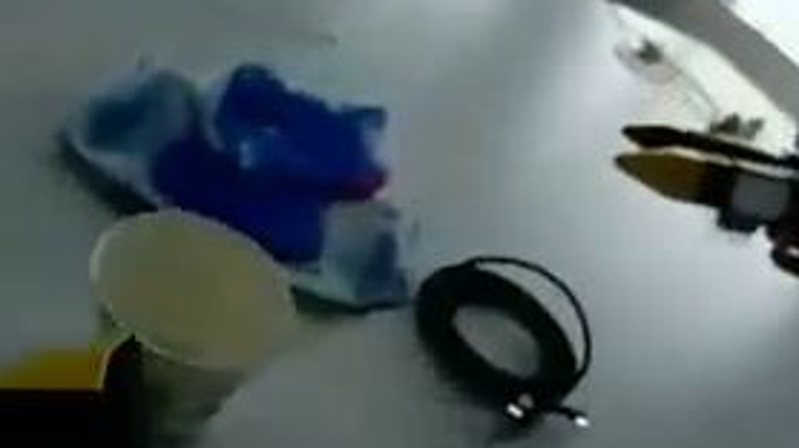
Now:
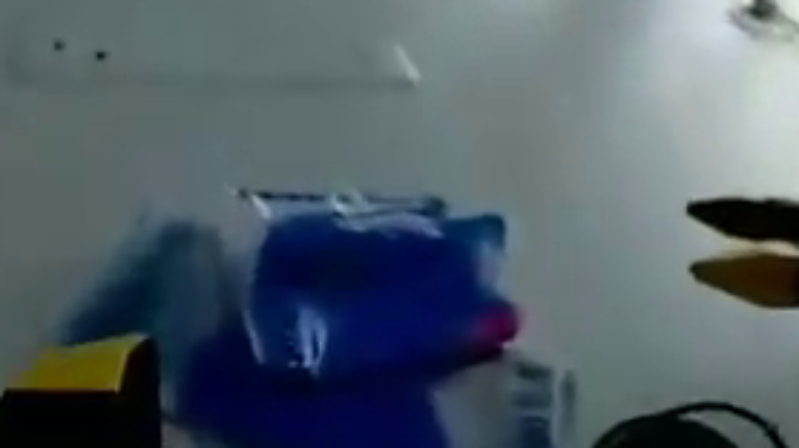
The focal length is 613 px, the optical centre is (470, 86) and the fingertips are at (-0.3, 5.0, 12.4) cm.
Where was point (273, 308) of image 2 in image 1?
[228, 124]
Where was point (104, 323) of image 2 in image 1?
[97, 130]
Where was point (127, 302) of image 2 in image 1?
[116, 117]
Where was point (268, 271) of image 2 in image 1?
[229, 100]
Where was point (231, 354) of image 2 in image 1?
[190, 151]
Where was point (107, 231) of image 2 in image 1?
[103, 73]
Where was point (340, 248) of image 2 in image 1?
[276, 98]
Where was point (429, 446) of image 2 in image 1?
[314, 233]
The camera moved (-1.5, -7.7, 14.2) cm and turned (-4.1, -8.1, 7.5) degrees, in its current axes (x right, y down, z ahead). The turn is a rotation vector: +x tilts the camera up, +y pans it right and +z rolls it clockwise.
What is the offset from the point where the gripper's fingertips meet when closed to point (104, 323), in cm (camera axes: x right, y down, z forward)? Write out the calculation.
In image 1: (97, 130)
Lens distortion: too large to triangulate
Estimated depth ≈ 20.0 cm
Right of the camera ≈ -14.7 cm
Down from the camera ≈ 9.5 cm
Offset = (right, down, depth) - fingertips = (-14.7, 9.5, 20.0) - (-0.3, 5.0, 12.4) = (-14.4, 4.5, 7.6) cm
Would the fingertips close on that exact spot? no
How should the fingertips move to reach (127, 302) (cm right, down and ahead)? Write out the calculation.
In image 1: (116, 117)
Lens distortion: too large to triangulate
Estimated depth ≈ 21.1 cm
Right of the camera ≈ -14.1 cm
Down from the camera ≈ 8.9 cm
Offset = (right, down, depth) - fingertips = (-14.1, 8.9, 21.1) - (-0.3, 5.0, 12.4) = (-13.8, 3.9, 8.7) cm
Would the fingertips close on that exact spot? no
